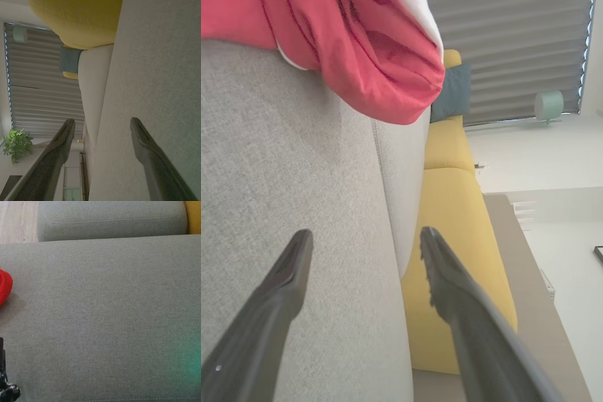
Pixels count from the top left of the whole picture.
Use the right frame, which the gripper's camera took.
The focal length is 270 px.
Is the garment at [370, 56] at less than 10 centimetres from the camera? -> no
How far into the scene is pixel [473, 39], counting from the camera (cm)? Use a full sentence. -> The depth of pixel [473, 39] is 329.1 centimetres.
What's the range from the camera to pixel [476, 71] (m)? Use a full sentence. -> Looking through the camera, pixel [476, 71] is about 3.445 metres away.
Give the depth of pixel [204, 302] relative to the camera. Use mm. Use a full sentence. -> In camera coordinates, pixel [204, 302] has a depth of 108 millimetres.
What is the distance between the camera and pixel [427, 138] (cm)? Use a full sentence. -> In this image, the depth of pixel [427, 138] is roughly 230.3 centimetres.
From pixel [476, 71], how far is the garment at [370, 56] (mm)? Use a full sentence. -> Taking depth into account, pixel [476, 71] and the garment at [370, 56] are 3679 millimetres apart.
